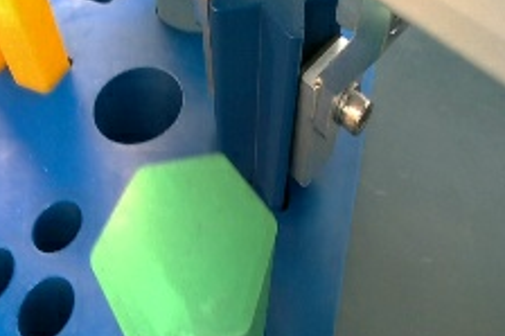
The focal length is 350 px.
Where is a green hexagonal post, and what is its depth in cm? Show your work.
Location: (181, 262)
Endpoints: (122, 326), (271, 256)
Span in the image = √((271 − 122)² + (326 − 256)²) = 165 px
Actual span ≈ 3.1 cm
Distance from the camera = focal length × actual span ÷ span in the image = 350 × 3.1 ÷ 165 = 6.6 cm
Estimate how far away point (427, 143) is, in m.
0.234
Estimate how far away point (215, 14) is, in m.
0.114
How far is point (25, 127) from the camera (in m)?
0.159
